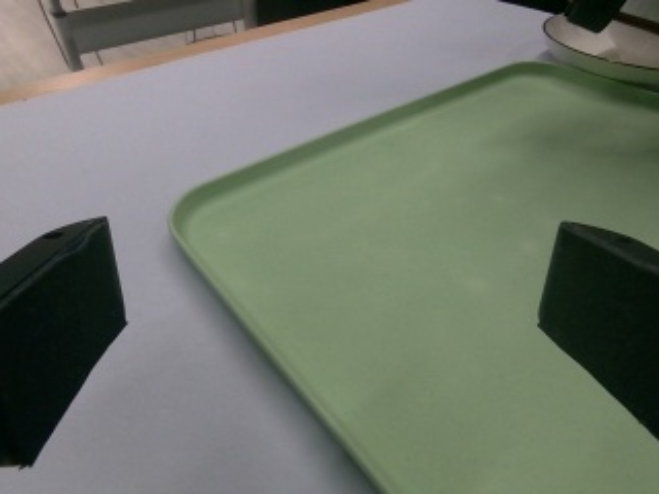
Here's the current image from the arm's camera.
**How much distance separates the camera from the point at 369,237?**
245 mm

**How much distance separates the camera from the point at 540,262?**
234 mm

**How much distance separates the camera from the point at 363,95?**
390 mm

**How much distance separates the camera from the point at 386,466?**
156 mm

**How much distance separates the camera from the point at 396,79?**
416 mm

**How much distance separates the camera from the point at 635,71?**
362 mm

